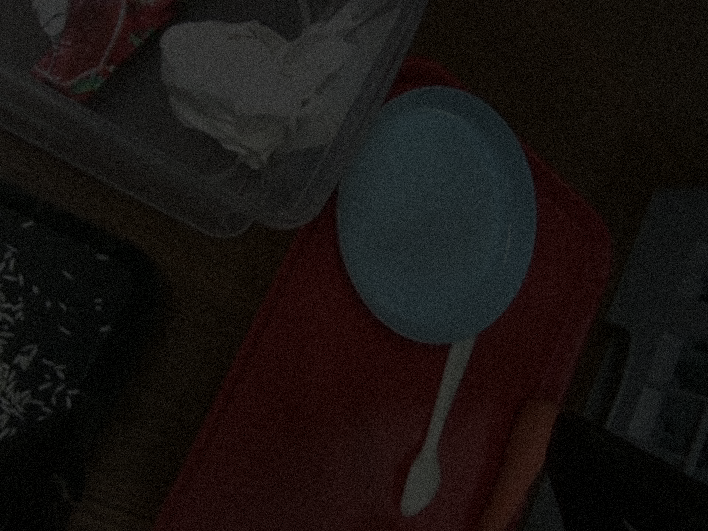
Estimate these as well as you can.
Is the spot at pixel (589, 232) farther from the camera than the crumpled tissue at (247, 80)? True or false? true
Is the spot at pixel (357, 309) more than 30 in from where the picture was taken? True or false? false
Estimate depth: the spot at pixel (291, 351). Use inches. Estimated at 12.5 in.
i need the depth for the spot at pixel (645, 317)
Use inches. That's 18.4 in.
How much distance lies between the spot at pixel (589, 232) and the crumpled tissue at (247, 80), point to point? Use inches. About 14.1 in, straight-line.
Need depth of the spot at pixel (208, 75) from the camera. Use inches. About 9.4 in.
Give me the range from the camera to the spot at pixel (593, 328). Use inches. Around 19.0 in.
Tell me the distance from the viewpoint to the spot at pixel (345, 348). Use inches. Roughly 13.3 in.
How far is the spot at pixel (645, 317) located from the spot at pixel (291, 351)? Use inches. About 13.7 in, straight-line.
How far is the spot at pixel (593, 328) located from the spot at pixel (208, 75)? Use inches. Best guess: 16.7 in.
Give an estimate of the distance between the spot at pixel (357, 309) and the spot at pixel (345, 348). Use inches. Straight line: 1.2 in.
